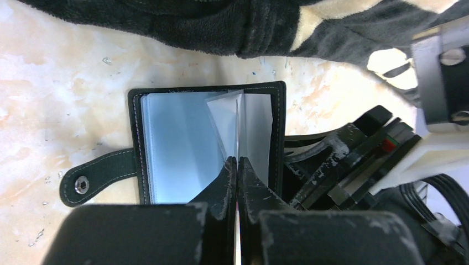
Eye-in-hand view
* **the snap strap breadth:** 0.8 inches.
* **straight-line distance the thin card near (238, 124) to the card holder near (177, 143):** 1.9 inches.
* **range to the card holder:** 6.8 inches.
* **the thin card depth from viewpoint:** 6.2 inches.
